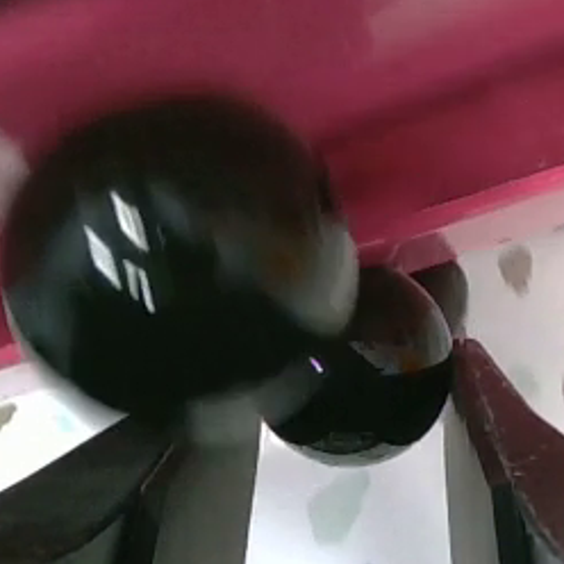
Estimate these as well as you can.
Which way would you flick the smaller knob at <367, 353>, left or right from the camera's view, to widen its gap to the larger knob at <173, 255>? Answer: Right.
Which of the larger knob at <173, 255> or the smaller knob at <367, 353> could a straight wire from the camera reach using the shorter length? Answer: The larger knob.
If the smaller knob at <367, 353> and the larger knob at <173, 255> are sorted by x with reverse=True, which ends up last, the smaller knob at <367, 353> or the larger knob at <173, 255>? Answer: The larger knob.
First claim: the smaller knob at <367, 353> is closer to the camera than the larger knob at <173, 255>. Second claim: the larger knob at <173, 255> is closer to the camera than the smaller knob at <367, 353>. Which should be rejected, the first claim or the second claim? Answer: The first claim.
